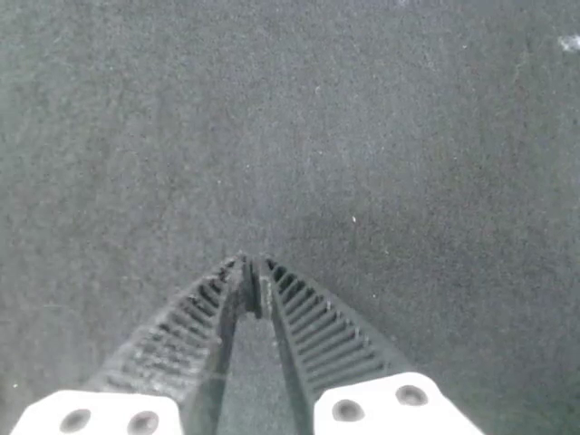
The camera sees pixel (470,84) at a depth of 6.1 inches.
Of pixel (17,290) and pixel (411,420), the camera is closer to pixel (411,420).
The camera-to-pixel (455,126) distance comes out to 6.0 inches.
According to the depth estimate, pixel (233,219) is 5.8 inches from the camera.
